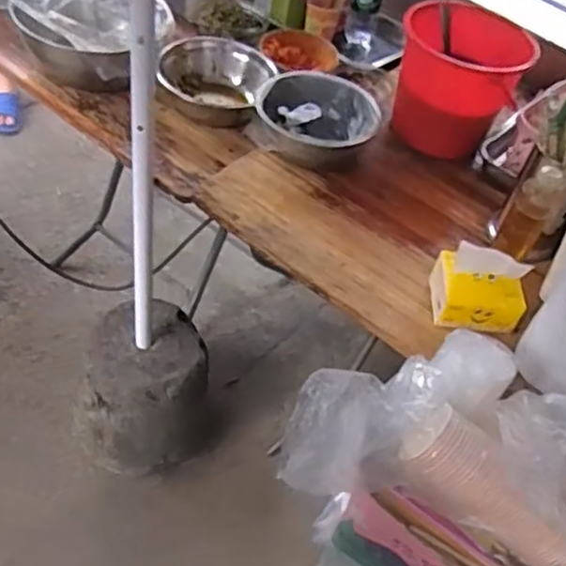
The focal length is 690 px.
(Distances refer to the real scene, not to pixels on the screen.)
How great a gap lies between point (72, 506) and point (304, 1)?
3.753 ft

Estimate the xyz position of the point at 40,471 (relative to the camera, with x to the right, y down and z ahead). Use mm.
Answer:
(-529, 412, 1466)

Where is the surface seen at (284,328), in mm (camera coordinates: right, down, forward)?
(5, 125, 1865)

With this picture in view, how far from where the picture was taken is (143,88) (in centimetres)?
98.8

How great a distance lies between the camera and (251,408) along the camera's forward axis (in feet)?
5.33

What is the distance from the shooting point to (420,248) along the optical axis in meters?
1.05

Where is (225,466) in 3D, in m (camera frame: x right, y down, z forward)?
(-0.130, 0.418, 1.524)

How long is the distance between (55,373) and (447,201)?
992 mm

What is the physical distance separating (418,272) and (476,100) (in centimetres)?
34.0

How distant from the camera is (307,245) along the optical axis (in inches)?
40.44

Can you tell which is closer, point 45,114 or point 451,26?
point 451,26

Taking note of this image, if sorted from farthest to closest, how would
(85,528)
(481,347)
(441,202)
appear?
(85,528) > (441,202) > (481,347)

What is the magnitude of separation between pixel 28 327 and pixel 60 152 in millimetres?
638

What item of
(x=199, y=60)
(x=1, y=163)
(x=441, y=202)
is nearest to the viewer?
(x=441, y=202)

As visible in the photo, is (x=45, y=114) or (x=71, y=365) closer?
(x=71, y=365)

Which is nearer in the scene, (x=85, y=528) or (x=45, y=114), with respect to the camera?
(x=85, y=528)

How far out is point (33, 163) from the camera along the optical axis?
6.732 feet

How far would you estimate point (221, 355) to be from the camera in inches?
69.46

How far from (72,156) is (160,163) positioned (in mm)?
1093

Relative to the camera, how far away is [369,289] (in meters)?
0.99

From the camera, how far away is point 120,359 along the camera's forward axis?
135.9cm

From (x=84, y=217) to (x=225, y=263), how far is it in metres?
0.42

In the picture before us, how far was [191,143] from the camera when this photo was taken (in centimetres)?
119.0
